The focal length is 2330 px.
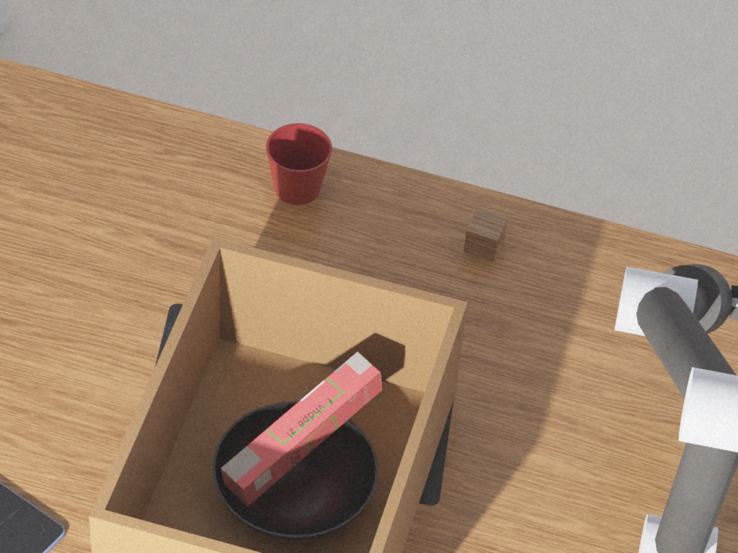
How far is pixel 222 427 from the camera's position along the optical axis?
8.826 ft

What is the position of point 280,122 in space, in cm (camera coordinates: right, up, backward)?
(-15.4, 27.0, -408.3)

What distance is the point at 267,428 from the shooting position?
2.59m

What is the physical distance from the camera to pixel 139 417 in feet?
8.16

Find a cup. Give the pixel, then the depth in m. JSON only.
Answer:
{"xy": [298, 161], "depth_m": 2.940}

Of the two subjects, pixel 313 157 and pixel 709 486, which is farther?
pixel 313 157

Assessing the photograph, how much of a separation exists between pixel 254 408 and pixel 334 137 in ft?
4.64

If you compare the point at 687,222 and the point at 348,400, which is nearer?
the point at 348,400

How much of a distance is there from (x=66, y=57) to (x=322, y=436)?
1711mm

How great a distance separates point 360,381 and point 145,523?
33.6cm

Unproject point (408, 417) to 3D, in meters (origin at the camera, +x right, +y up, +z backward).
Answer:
(0.046, -0.165, -2.712)

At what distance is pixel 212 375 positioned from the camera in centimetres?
273.7

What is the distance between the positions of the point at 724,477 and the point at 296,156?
89.1 centimetres

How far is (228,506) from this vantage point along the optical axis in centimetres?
256.3

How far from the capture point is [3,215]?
9.458 ft

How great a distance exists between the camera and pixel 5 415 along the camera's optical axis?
8.825 ft

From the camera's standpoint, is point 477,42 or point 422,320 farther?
point 477,42

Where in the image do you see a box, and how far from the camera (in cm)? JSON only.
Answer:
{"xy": [302, 428], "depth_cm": 258.9}

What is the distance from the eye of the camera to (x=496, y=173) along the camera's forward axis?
4.03m
